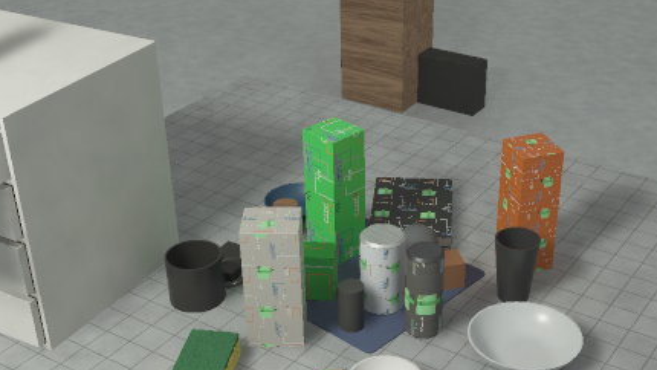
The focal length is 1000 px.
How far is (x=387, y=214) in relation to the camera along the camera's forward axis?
1.673 meters

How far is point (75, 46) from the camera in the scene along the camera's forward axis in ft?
4.765

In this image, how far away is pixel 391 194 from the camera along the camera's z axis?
5.685 ft

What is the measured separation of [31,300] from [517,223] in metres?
0.710

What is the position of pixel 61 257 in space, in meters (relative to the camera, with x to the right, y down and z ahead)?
(-0.369, 0.101, 1.384)

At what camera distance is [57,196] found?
4.432 ft

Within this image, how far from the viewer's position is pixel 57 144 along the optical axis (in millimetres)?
1330

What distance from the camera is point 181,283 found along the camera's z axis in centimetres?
145.7

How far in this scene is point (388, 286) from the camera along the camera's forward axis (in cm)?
142.7

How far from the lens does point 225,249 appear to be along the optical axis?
5.226 feet

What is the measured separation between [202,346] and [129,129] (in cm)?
33.7

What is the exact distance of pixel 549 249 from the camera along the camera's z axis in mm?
1537

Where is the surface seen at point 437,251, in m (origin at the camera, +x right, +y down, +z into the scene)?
(0.149, 0.091, 1.355)

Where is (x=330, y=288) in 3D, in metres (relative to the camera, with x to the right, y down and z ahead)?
(0.004, 0.153, 1.479)
